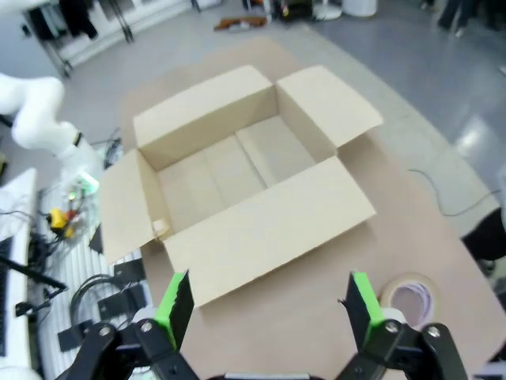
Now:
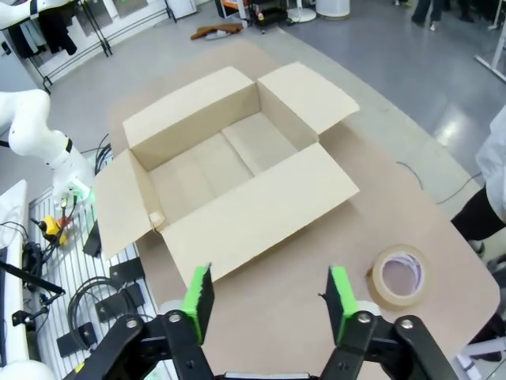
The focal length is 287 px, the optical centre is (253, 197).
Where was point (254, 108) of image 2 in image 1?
[271, 111]
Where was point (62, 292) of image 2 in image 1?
[65, 288]
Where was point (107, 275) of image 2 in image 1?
[112, 274]
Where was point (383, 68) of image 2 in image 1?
[407, 72]
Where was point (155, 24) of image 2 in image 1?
[178, 12]
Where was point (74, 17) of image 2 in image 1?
[97, 2]
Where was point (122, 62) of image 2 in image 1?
[143, 50]
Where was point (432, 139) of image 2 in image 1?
[453, 149]
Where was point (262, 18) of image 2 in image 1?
[286, 13]
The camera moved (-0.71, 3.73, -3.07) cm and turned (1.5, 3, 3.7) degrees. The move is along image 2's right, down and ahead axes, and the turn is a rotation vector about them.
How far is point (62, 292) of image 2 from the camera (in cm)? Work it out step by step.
In image 1: (65, 288)
Lens distortion: too large to triangulate
Depth by eye ≈ 63.2 cm
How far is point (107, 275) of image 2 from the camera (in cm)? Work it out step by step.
In image 1: (112, 274)
Lens distortion: too large to triangulate
Depth by eye ≈ 73.2 cm
